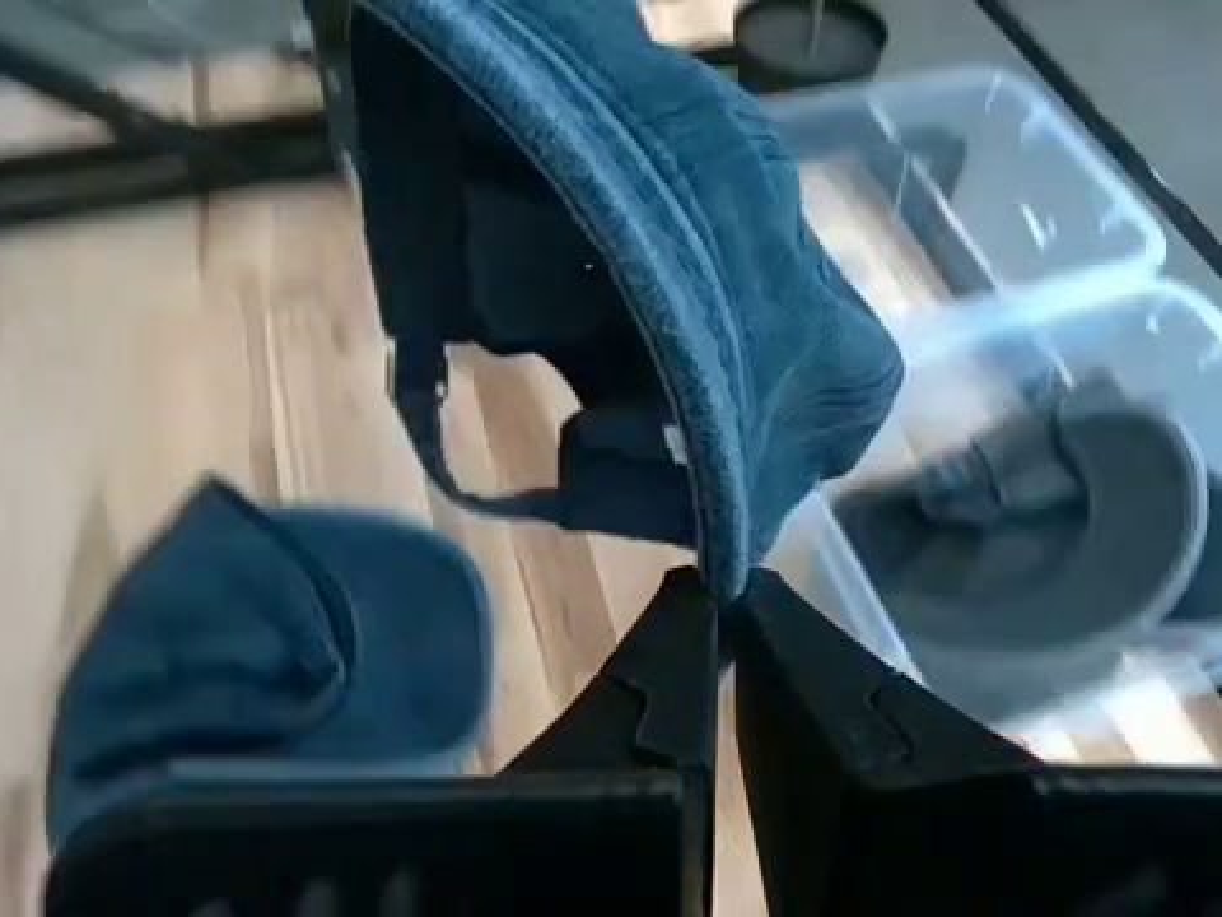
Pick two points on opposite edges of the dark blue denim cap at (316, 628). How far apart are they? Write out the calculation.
Actual span ≈ 21.8 cm
Endpoints: (67, 675), (485, 597)
Span in the image = √((485 - 67)² + (675 - 597)²) = 425 px
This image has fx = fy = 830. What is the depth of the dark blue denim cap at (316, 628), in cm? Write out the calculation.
Depth = focal length × actual span / span in the image = 830 × 21.8 / 425 = 42.6 cm
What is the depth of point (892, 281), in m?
0.62
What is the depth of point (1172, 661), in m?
0.33
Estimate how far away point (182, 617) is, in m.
0.44
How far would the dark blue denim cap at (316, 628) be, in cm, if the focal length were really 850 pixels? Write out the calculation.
Depth = focal length × actual span / span in the image = 850 × 21.8 / 425 = 43.6 cm
